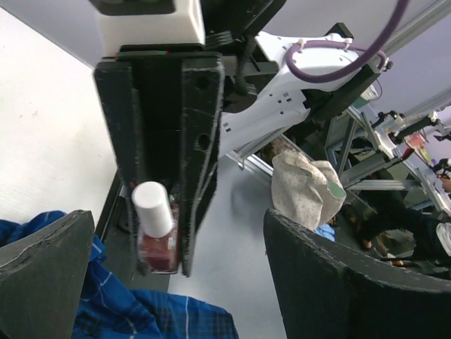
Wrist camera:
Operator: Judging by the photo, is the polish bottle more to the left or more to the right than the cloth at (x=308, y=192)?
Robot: left
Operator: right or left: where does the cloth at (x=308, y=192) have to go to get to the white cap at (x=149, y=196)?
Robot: left
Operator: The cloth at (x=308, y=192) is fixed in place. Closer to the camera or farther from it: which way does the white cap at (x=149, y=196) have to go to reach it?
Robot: farther
